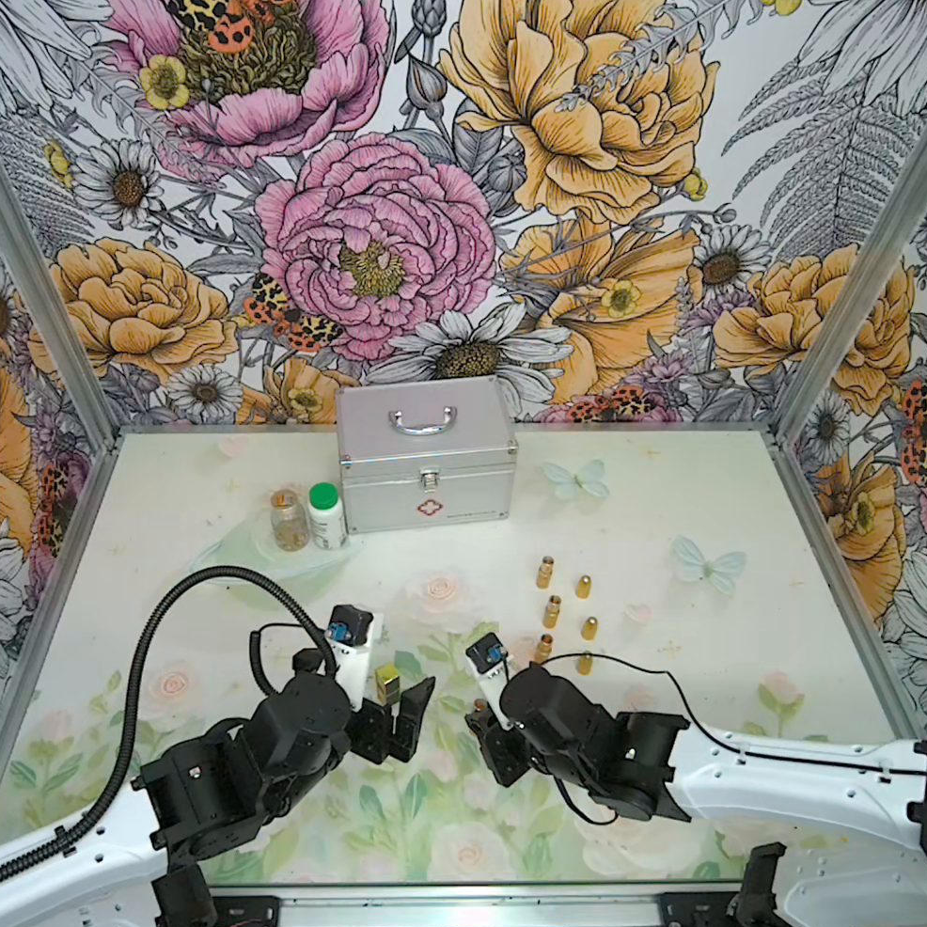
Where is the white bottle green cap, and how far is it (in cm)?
(325, 499), 101.7 cm
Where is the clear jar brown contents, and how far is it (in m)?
(290, 526), 1.055 m
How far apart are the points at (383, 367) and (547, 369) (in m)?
0.27
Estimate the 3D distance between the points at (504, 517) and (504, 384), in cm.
24.5
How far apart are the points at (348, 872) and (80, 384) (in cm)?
86.0
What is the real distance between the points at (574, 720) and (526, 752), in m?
0.10
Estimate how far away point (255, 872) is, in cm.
79.9
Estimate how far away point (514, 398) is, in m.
1.24
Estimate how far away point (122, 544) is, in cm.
108.3
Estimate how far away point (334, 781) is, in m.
0.86
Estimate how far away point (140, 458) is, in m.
1.21
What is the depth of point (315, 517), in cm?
102.6
